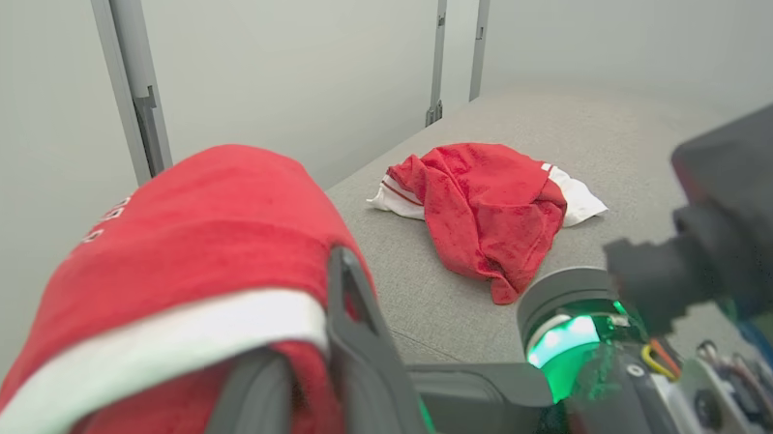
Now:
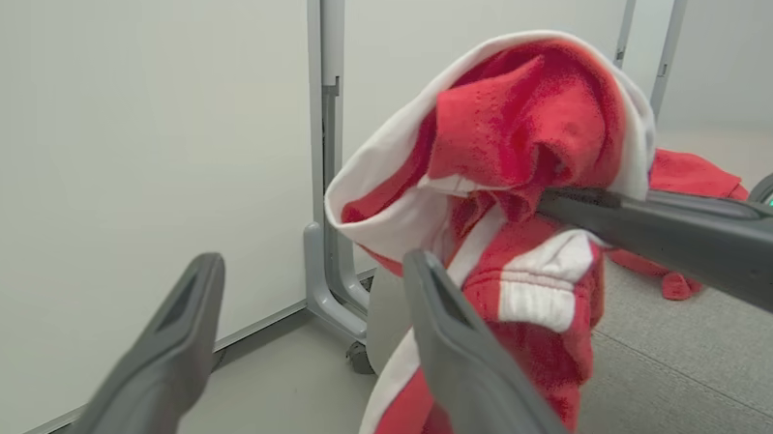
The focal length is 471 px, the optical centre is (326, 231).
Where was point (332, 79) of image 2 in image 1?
[144, 90]
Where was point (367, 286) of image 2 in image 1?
hidden
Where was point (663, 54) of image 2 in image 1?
[479, 17]
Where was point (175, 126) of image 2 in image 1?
out of view
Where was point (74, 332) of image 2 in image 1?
out of view
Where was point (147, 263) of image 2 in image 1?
out of view
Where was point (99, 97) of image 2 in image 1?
out of view
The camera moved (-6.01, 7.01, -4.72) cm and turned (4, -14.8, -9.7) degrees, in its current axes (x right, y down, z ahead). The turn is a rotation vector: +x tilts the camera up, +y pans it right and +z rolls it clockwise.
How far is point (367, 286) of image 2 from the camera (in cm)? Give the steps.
Same point in image 1: hidden, so can't triangulate
Depth ≈ 104.0 cm
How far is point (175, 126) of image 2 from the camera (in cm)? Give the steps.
Same point in image 1: out of view, so can't triangulate
Depth ≈ 66.6 cm
